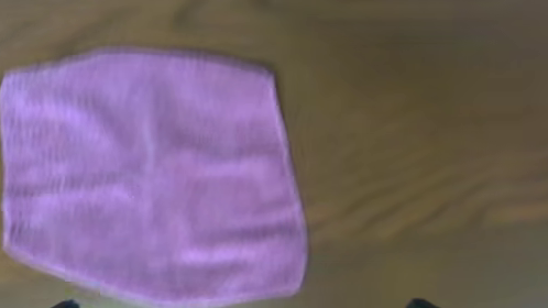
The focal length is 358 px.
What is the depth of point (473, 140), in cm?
35.8
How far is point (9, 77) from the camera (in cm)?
39.6
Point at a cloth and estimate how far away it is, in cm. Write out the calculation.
Pixel: (150, 177)
Edge pixels: (3, 186), (293, 174)
Size in the image = sqrt((293 - 3)^2 + (186 - 174)^2) = 290 px
True size: about 31.1 cm
Depth = focal length * true size / size in the image = 358 * 31.1 / 290 = 38.4 cm
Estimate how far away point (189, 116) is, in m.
0.375
